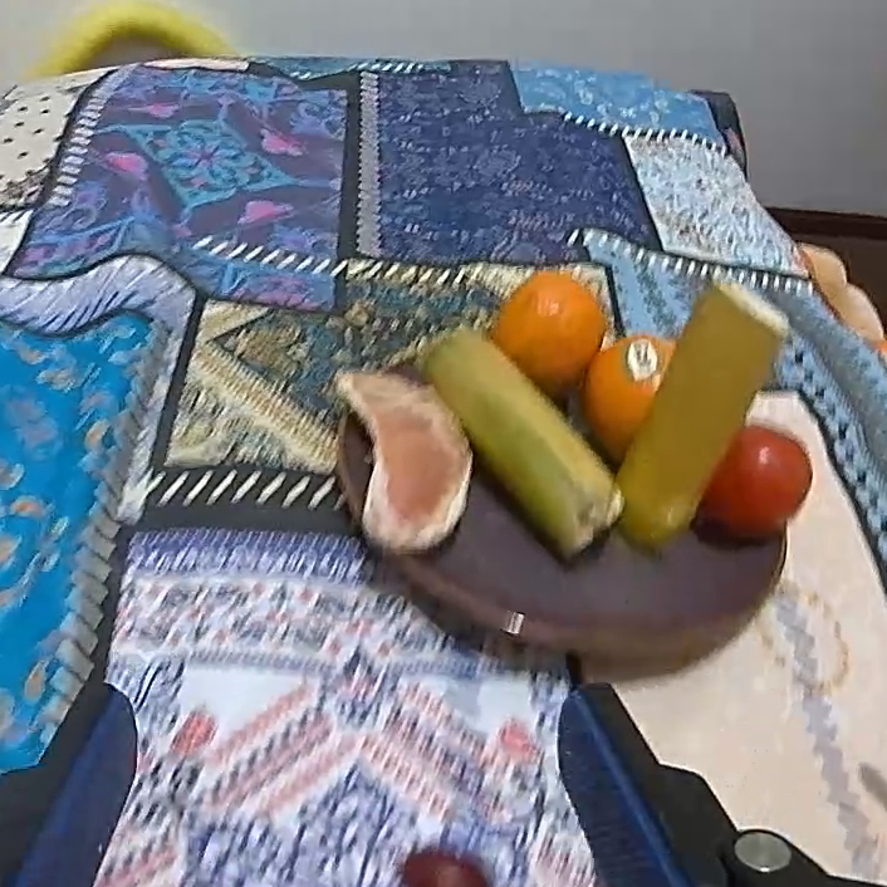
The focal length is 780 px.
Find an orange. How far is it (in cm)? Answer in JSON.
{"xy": [548, 331], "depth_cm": 32.4}
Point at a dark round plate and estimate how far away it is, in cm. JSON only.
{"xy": [617, 602], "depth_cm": 27.4}
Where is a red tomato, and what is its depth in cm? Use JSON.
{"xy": [758, 489], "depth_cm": 27.6}
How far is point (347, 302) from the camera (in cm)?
41.6
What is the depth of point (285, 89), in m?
0.543
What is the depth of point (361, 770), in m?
0.238
